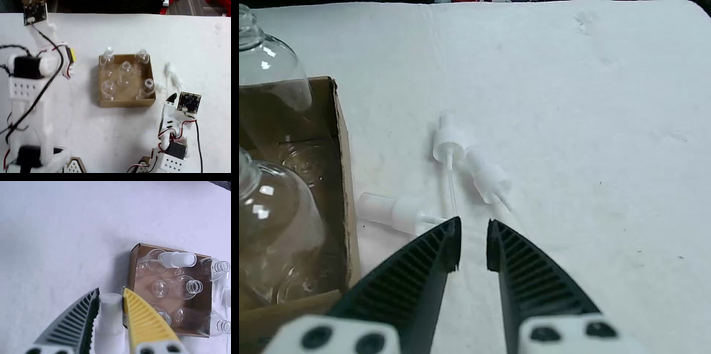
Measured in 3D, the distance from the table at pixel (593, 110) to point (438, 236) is 242 millimetres.
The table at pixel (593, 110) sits 315 millimetres from the camera.
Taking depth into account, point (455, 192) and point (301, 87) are 119 millimetres apart.
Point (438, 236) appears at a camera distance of 124 millimetres.
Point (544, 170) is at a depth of 266 millimetres.
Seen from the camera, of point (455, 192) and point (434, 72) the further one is point (434, 72).
